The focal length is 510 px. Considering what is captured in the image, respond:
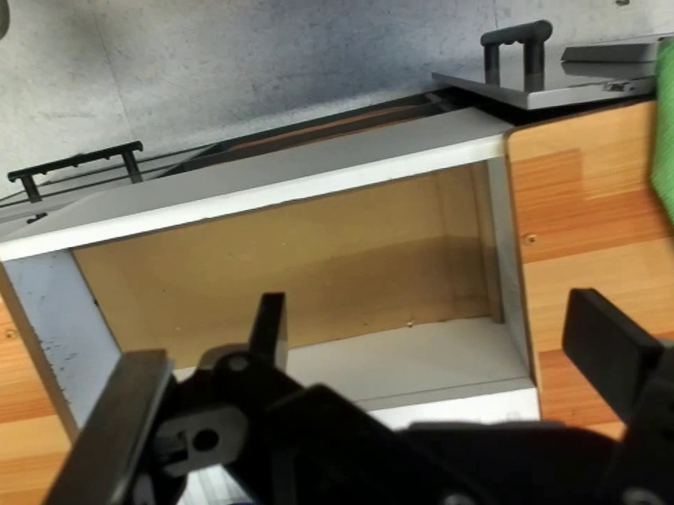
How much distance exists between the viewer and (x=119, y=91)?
851 millimetres

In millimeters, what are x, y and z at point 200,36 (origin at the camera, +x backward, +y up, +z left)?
(-810, 339, 214)

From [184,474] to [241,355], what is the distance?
0.094 feet

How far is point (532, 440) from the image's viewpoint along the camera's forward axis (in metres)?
0.092

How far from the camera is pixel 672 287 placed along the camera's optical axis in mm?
293

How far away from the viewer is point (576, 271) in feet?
0.969

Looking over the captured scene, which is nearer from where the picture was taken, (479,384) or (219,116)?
(479,384)

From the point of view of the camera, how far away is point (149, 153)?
2.889 feet

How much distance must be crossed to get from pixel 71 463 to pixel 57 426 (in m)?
0.330

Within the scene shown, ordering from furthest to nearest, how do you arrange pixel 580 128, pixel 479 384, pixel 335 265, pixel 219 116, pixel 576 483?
pixel 219 116, pixel 335 265, pixel 479 384, pixel 580 128, pixel 576 483

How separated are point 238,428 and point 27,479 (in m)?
0.363

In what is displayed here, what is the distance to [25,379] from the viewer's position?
1.156 ft

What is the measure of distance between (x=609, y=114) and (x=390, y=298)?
0.207m

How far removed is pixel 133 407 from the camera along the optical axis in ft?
0.322

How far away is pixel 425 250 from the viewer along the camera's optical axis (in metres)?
0.393

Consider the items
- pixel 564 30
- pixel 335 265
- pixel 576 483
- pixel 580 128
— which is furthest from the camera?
pixel 564 30

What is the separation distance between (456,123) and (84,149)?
752 mm

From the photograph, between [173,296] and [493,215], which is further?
[173,296]

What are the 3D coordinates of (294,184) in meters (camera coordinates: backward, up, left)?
(-0.298, 0.040, 0.025)

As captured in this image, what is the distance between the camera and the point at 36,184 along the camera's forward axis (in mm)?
762

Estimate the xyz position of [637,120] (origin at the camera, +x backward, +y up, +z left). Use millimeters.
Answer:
(-264, 68, -154)

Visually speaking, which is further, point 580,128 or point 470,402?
point 470,402

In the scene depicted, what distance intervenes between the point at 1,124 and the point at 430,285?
84.8 centimetres
